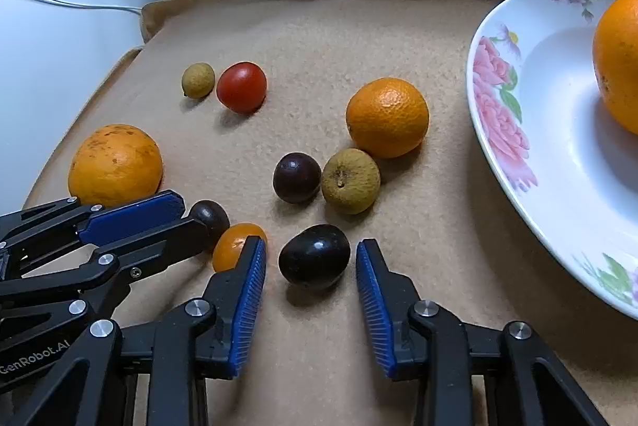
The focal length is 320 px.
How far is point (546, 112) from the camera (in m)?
0.11
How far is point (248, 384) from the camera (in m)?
0.11
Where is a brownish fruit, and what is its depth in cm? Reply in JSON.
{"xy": [350, 181], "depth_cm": 12.5}
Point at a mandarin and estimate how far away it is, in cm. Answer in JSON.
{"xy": [387, 116], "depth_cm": 12.3}
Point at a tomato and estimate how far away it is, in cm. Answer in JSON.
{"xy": [242, 87], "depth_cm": 19.2}
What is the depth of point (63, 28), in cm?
29.1
